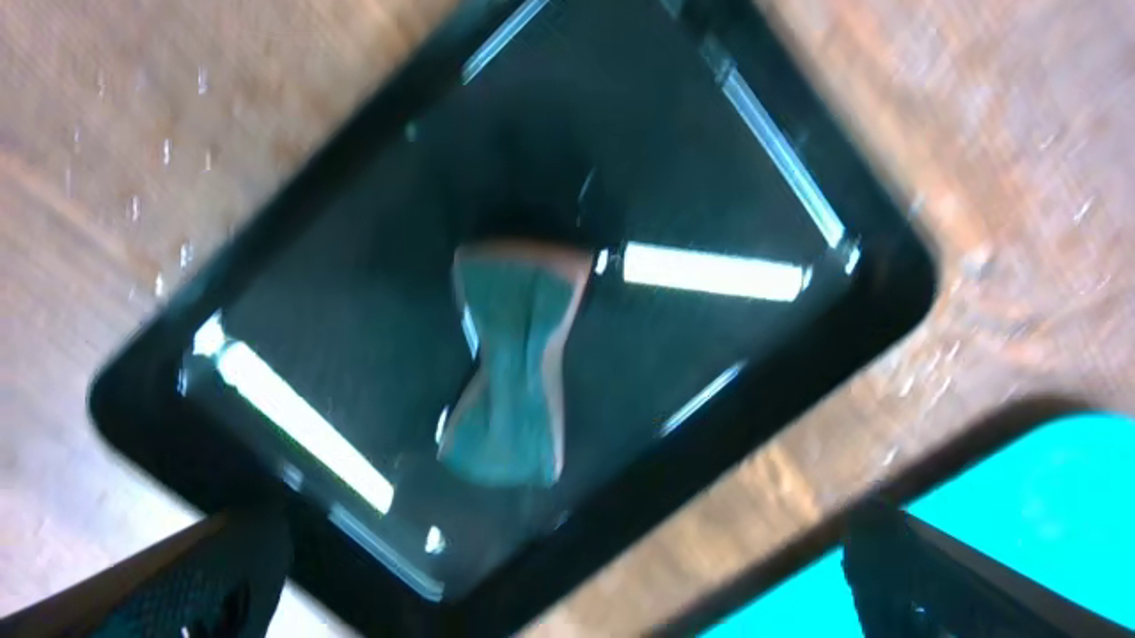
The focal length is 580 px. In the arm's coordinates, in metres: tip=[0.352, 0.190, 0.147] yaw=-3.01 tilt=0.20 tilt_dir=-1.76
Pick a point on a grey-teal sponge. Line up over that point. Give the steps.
Grey-teal sponge: pixel (511, 362)
Spot straight below the gripper: (546, 326)
Gap right in the picture ≈ -0.013 m
Gap up in the picture ≈ -0.013 m
Picture right, in the arm's axes = (cos(yaw), sin(yaw)) = (cos(-3.01), sin(-3.01)) = (-0.991, -0.131)
Picture up, in the arm's axes = (-sin(yaw), cos(yaw)) = (0.131, -0.991)
Move = gap right · picture right + gap up · picture up = -0.013 · (-0.991, -0.131) + (-0.013) · (0.131, -0.991) = (0.011, 0.015) m
Target = tip + move = (0.352, 0.190) + (0.011, 0.015) = (0.363, 0.205) m
Length of the move = √(0.011² + 0.015²) = 0.019 m
Lined up before moving (within 0.02 m)? 0.019 < 0.02, so yes
